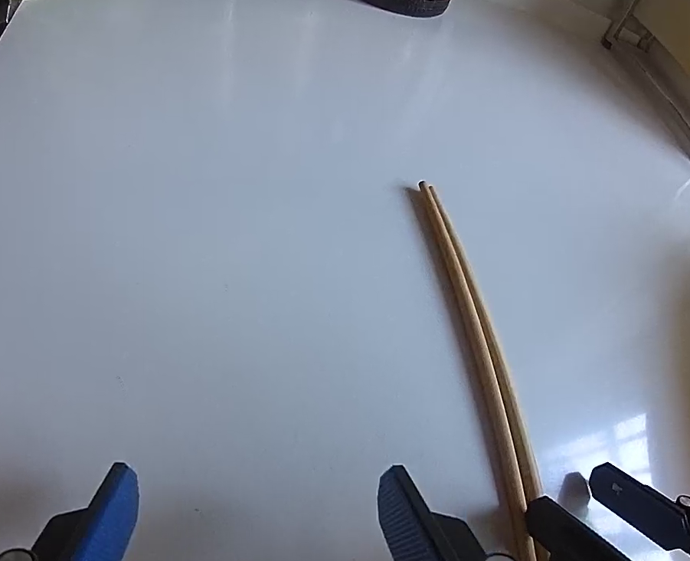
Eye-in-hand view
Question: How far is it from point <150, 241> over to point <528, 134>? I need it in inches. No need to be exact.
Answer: 10 in

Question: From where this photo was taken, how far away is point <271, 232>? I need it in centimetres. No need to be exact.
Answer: 20 cm

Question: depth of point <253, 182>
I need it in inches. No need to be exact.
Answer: 9 in

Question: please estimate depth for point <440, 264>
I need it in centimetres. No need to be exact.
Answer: 22 cm

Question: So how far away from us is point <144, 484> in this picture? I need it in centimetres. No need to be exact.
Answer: 14 cm

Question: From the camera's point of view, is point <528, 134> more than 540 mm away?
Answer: no

